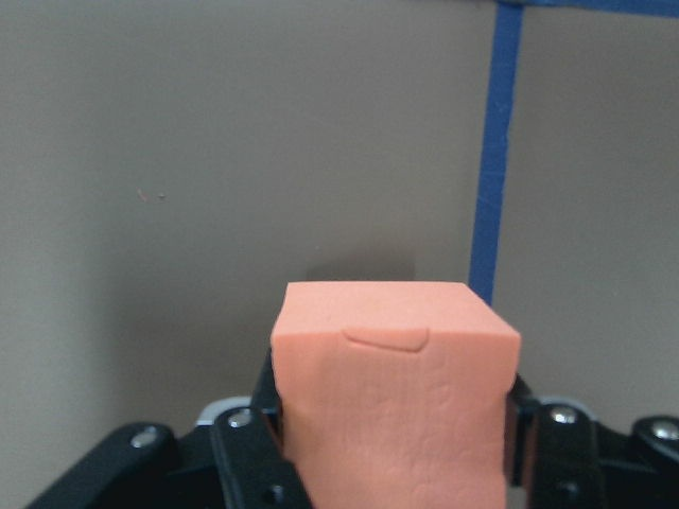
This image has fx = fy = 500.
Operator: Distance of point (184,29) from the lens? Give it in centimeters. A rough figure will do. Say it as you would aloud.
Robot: eighteen centimetres
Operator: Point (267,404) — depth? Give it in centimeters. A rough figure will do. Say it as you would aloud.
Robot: twelve centimetres
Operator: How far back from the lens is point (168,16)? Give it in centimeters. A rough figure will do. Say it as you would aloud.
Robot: eighteen centimetres
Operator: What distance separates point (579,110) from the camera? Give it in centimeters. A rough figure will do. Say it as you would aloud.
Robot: eighteen centimetres
